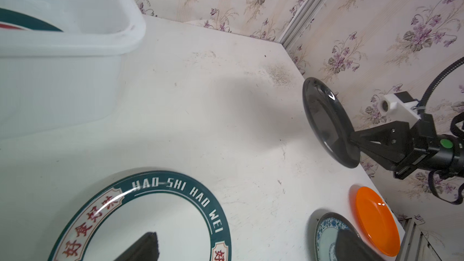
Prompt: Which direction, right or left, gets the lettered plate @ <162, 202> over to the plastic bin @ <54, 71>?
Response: left

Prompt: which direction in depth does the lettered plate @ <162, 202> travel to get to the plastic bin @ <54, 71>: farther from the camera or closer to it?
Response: closer

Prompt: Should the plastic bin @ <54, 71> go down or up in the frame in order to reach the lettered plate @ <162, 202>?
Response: down

